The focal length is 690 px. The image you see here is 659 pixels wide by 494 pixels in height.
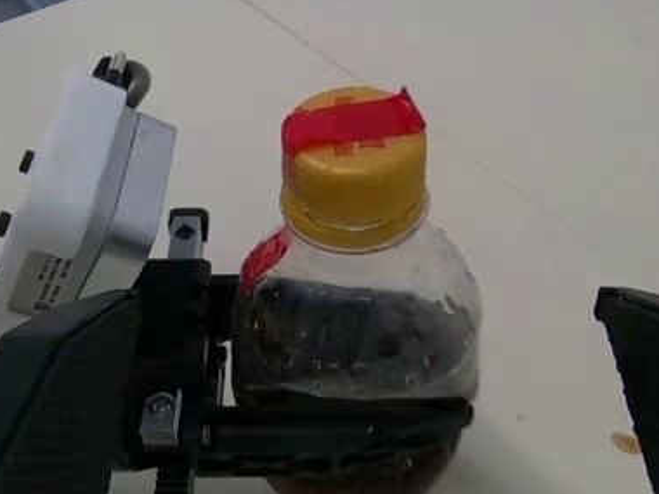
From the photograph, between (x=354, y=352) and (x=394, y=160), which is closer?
(x=394, y=160)

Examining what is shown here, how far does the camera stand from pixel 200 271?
183mm

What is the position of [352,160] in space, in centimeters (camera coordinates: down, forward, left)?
(-1.6, 13.0, -0.4)

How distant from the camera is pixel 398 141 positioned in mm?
132

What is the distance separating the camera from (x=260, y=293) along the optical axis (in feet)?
0.547

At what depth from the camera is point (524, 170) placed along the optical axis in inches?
15.09

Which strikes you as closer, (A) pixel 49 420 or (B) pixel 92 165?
(A) pixel 49 420

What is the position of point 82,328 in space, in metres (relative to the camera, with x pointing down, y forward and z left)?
(0.010, 0.079, 0.029)

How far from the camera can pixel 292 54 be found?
49.1cm

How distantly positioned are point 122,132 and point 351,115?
50 millimetres

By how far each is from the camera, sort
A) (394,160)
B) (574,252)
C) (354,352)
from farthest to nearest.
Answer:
(574,252) → (354,352) → (394,160)

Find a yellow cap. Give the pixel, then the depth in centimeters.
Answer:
(352, 160), 13.0 centimeters

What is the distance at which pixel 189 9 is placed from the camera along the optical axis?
0.551 meters

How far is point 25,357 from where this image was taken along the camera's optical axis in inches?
2.79

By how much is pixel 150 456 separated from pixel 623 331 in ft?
0.397

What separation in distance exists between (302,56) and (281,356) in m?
0.356

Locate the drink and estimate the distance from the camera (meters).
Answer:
(352, 331), 0.163 meters

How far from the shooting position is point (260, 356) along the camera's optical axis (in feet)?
0.572
